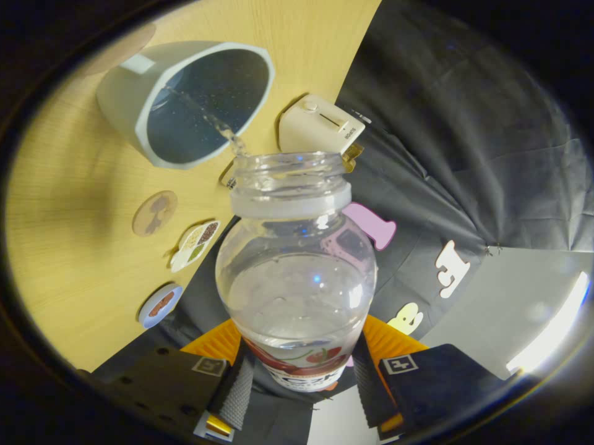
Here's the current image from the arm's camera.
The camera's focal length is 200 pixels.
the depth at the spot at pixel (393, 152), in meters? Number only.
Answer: 0.836
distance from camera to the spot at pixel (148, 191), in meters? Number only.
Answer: 0.188
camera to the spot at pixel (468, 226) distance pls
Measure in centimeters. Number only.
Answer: 85.3
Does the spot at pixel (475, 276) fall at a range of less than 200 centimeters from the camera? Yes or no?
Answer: yes
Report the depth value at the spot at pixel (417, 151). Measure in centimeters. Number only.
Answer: 77.1
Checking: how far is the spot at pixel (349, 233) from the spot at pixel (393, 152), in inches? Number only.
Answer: 37.8
